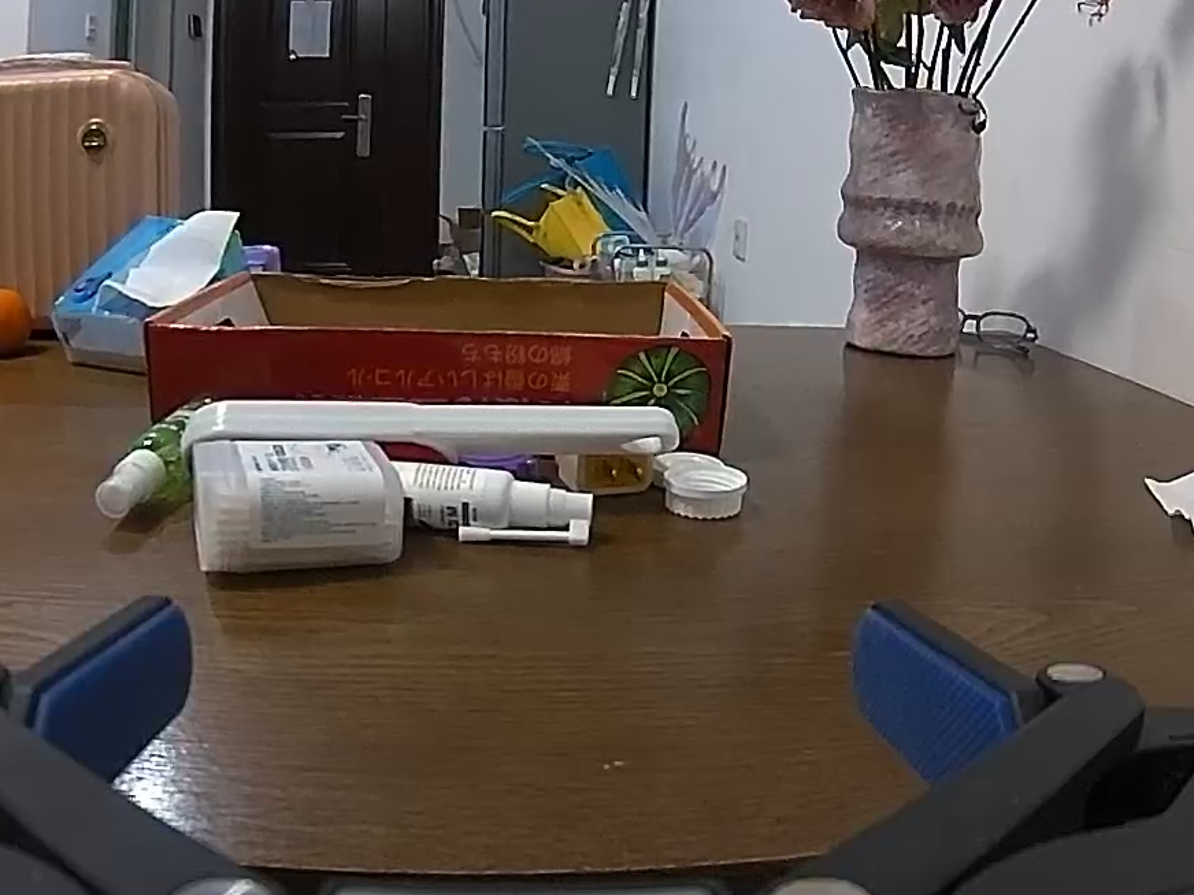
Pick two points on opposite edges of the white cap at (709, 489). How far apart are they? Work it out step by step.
Real size ~ 4.2 cm
Edges: (659, 479), (744, 496)
Size in the image = sqrt((744 - 659)**2 + (496 - 479)**2) = 87 px
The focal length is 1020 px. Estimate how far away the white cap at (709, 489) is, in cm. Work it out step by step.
Depth = focal length * real size / size in the image = 1020 * 4.2 / 87 = 49.2 cm
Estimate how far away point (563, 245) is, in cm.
304.8
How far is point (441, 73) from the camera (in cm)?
502.4
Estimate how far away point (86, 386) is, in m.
0.681
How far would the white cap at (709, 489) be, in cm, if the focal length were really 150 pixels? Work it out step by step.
Depth = focal length * real size / size in the image = 150 * 4.2 / 87 = 7.2 cm
